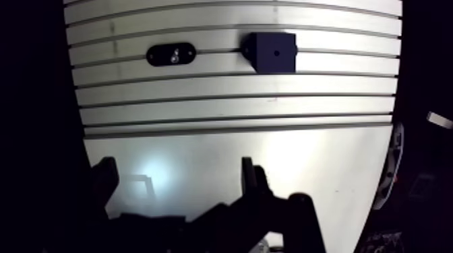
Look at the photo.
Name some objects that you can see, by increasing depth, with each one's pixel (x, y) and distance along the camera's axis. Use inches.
1. black block: [267, 52], 17.8 in
2. black oval plate: [175, 54], 18.8 in

